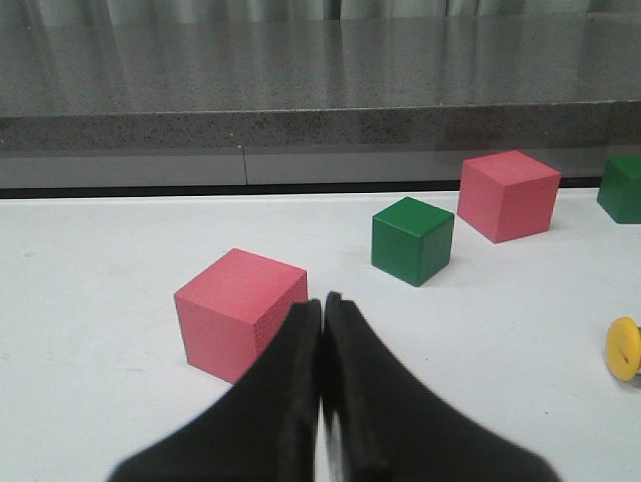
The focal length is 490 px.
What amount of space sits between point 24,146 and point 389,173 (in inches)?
15.51

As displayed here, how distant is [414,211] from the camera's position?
411 mm

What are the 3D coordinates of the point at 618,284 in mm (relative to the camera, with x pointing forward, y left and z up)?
(398, -236, -34)

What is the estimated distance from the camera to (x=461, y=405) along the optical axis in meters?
0.308

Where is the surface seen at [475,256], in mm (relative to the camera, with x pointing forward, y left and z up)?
(440, -137, -13)

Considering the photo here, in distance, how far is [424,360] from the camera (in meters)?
0.340

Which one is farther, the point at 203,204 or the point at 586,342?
the point at 203,204

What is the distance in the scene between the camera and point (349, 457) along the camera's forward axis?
0.067 metres

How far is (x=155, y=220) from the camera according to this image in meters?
0.519

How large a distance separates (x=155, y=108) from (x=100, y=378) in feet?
0.963

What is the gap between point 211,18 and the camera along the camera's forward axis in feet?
3.494

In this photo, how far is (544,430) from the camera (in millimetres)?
290

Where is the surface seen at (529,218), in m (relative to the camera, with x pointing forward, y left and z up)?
(0.450, -0.189, 0.020)

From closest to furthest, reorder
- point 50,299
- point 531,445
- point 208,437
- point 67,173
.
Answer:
point 208,437
point 531,445
point 50,299
point 67,173

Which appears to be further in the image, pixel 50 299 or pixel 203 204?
pixel 203 204

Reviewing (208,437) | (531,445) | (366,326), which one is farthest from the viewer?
(531,445)

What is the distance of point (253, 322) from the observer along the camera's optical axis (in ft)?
0.944

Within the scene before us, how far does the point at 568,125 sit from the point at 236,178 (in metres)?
0.353

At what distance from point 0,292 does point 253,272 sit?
24.7cm

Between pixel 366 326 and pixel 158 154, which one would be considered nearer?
pixel 366 326

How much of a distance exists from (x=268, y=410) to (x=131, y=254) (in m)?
0.430

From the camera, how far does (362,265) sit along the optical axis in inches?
17.13

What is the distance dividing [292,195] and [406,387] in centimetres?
48.1
